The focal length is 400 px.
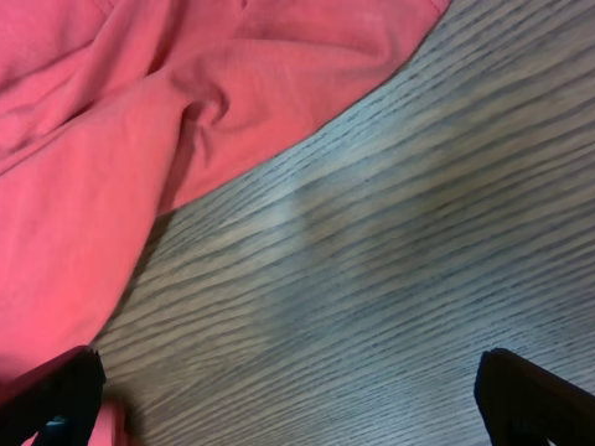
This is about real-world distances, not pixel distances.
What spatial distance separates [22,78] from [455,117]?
0.229 m

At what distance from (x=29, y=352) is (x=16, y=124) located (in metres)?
0.148

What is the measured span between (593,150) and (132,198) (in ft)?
0.721

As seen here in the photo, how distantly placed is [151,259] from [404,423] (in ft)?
0.545

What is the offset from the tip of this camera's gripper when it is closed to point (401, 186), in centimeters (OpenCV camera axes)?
(5.1, -5.2, 9.5)

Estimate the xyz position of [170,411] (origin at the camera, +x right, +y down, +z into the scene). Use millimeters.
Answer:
(-80, 119, 250)

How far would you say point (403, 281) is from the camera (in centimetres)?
20.0

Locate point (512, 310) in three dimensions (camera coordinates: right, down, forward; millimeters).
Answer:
(102, 41, 192)

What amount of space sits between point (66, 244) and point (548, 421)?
24.4 cm

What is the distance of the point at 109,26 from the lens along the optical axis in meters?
0.195

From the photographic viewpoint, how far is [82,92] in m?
0.209

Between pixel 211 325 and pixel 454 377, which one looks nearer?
pixel 454 377

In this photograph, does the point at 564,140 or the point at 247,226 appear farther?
the point at 247,226

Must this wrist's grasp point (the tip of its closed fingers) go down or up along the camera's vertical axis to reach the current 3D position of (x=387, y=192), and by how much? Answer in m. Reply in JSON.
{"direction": "up", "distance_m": 0.049}

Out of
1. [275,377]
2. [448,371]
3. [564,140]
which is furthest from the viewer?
[275,377]

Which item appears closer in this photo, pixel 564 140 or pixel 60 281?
pixel 564 140

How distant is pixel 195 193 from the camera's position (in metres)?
0.212

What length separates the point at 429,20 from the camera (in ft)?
0.563

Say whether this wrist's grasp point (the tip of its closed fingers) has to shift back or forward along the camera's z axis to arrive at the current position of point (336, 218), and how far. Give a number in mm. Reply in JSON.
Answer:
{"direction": "forward", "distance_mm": 105}

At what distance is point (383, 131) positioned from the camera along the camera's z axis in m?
0.186

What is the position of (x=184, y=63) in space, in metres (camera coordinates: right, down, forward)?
(-0.056, -0.078, 0.195)

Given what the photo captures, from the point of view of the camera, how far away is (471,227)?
0.615 ft

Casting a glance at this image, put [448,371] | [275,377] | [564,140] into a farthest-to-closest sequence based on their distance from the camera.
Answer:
1. [275,377]
2. [448,371]
3. [564,140]

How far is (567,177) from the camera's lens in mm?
175

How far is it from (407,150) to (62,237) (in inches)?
7.85

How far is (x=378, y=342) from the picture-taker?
0.689 feet

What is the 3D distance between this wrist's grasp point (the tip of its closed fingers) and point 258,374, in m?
0.146
